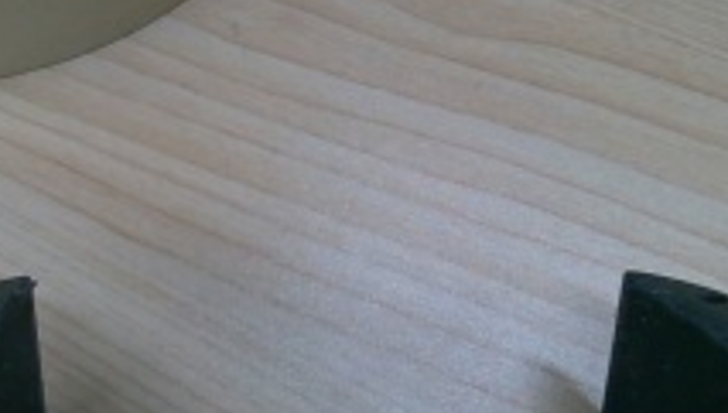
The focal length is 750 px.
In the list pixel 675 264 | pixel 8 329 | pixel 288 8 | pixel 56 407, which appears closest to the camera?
pixel 8 329

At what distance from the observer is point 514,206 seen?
0.124 m

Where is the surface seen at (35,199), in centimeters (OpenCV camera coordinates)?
(-5.3, -0.1, 11.4)

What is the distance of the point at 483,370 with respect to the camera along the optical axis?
108mm

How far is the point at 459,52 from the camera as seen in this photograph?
14.1 centimetres

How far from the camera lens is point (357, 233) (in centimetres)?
11.7

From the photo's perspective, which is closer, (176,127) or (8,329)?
(8,329)

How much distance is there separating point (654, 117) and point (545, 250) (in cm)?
3.5

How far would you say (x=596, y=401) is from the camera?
0.107 meters

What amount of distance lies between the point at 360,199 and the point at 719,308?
2.21 inches

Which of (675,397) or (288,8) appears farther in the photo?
(288,8)

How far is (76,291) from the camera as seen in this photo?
0.349ft

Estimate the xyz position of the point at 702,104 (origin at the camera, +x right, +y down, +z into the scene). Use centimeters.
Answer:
(5.8, -1.8, 14.0)

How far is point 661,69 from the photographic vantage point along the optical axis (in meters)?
0.144

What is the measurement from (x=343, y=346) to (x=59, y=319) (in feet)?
0.137

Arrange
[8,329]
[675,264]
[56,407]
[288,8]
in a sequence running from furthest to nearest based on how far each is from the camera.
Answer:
[288,8], [675,264], [56,407], [8,329]

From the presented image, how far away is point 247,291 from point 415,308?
0.025 metres

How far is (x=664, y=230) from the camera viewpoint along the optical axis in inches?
4.90

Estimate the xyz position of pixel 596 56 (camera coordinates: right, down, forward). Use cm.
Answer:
(4.1, -2.7, 14.4)

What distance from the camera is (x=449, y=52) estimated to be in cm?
14.1

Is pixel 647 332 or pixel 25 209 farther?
pixel 25 209

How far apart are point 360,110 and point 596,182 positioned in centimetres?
4.1

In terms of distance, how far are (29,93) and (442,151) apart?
7.2 centimetres
